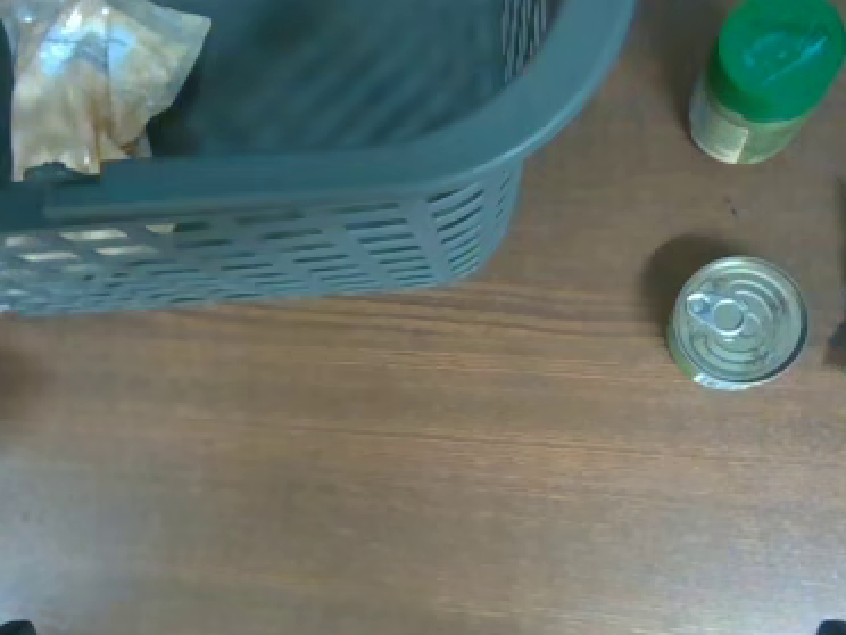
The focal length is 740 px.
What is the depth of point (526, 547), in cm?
45.9
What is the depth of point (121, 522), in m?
0.496
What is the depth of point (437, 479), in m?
0.471
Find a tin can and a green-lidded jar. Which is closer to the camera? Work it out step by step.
Tin can: pixel (737, 322), depth ≈ 42.9 cm
Green-lidded jar: pixel (778, 58), depth ≈ 38.9 cm
Compare the depths: 38.9 < 42.9
Closer: green-lidded jar
